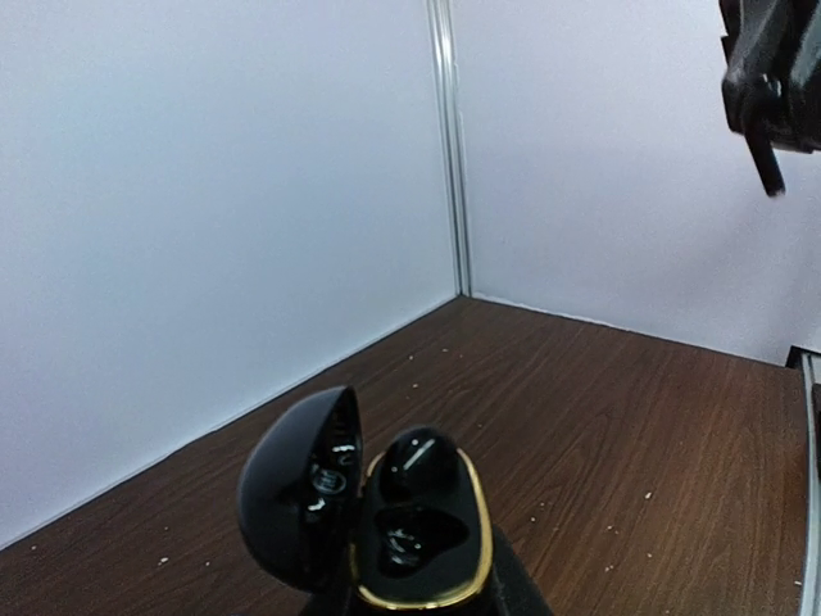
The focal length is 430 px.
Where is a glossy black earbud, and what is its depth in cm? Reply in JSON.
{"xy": [420, 465], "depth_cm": 8.2}
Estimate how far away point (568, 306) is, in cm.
83.8
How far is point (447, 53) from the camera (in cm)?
78.1
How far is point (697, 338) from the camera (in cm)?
67.4
